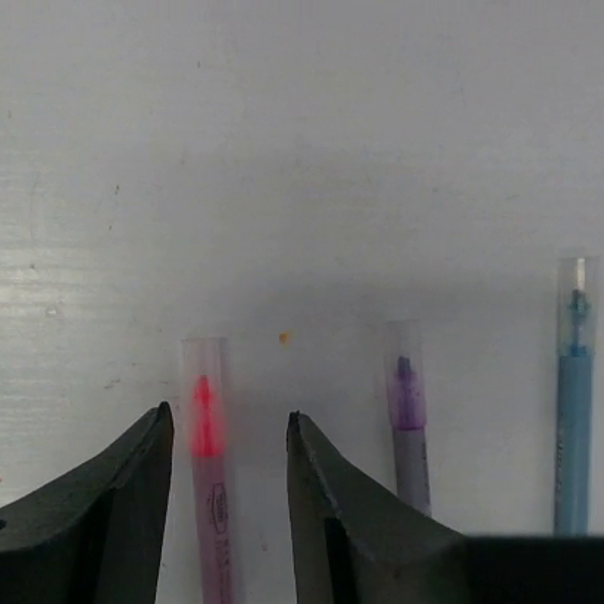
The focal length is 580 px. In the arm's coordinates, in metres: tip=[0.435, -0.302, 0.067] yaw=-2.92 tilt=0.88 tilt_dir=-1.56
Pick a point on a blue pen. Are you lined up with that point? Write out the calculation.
Blue pen: at (581, 269)
Spot straight below the gripper: (202, 403)
Error right in the picture ≈ 0.149 m
Error up in the picture ≈ 0.051 m
Picture right, in the arm's axes = (cos(yaw), sin(yaw)) = (cos(-2.92), sin(-2.92)) = (-0.976, -0.220)
Picture up, in the arm's axes = (-sin(yaw), cos(yaw)) = (0.220, -0.976)
Move = error right × picture right + error up × picture up = 0.149 × (-0.976, -0.220) + 0.051 × (0.220, -0.976) = (-0.134, -0.083) m
New position = tip + move = (0.435, -0.302) + (-0.134, -0.083) = (0.301, -0.385) m
Length of the move = √((-0.134)² + (-0.083)²) = 0.158 m
Lined up (within 0.02 m)? 0.158 ≥ 0.02, so no
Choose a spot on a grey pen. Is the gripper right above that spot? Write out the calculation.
Grey pen: at (404, 369)
Spot straight below the gripper: (202, 403)
Error right in the picture ≈ 0.073 m
Error up in the picture ≈ 0.011 m
Picture right, in the arm's axes = (cos(yaw), sin(yaw)) = (cos(-2.92), sin(-2.92)) = (-0.976, -0.220)
Picture up, in the arm's axes = (-sin(yaw), cos(yaw)) = (0.220, -0.976)
Move = error right × picture right + error up × picture up = 0.073 × (-0.976, -0.220) + 0.011 × (0.220, -0.976) = (-0.069, -0.027) m
New position = tip + move = (0.435, -0.302) + (-0.069, -0.027) = (0.366, -0.329) m
Length of the move = √((-0.069)² + (-0.027)²) = 0.074 m
Lined up (within 0.02 m)? 0.074 ≥ 0.02, so no
